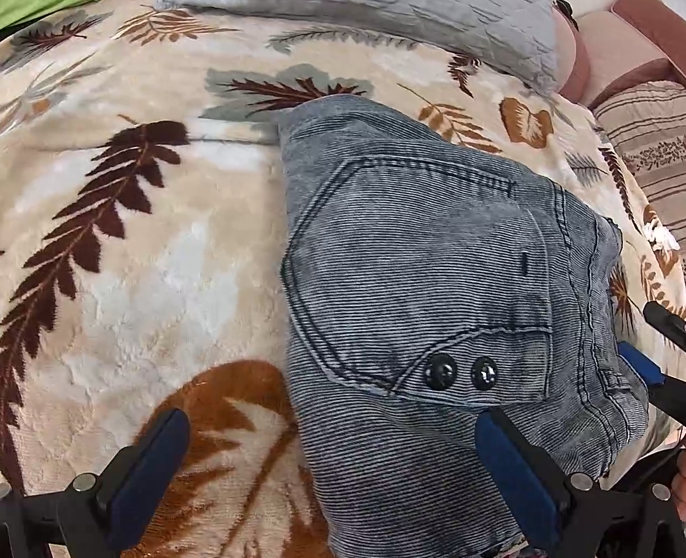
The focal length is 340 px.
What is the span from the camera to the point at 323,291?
129 mm

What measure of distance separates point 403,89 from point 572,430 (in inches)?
12.85

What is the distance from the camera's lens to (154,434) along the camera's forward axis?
80mm

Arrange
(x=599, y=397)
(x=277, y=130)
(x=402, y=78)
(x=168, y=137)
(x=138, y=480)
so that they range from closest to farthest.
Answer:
(x=138, y=480)
(x=599, y=397)
(x=168, y=137)
(x=277, y=130)
(x=402, y=78)

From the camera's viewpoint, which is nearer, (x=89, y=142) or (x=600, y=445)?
(x=600, y=445)

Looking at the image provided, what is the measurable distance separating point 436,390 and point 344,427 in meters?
0.038

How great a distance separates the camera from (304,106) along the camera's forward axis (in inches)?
7.39

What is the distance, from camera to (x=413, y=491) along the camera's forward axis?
9.5cm

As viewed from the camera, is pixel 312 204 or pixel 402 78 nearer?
pixel 312 204

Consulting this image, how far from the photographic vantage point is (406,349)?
0.122 meters

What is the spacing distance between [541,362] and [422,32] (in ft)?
1.536

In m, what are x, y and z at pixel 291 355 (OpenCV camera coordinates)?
(-0.021, 0.030, 0.131)

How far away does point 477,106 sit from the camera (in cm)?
34.9

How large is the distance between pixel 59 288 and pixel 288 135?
0.147 m

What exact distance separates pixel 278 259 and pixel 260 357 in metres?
0.050

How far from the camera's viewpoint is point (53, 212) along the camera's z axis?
13.3 cm

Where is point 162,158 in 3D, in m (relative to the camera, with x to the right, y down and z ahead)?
(-0.106, -0.075, 0.172)

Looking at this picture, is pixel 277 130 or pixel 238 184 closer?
pixel 238 184

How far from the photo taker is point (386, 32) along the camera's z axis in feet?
1.237

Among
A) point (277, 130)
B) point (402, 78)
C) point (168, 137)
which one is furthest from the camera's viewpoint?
point (402, 78)

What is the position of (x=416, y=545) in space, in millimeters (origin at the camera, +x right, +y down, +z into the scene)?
(26, 88, 85)

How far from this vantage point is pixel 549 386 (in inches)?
5.23

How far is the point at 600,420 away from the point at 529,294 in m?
0.081
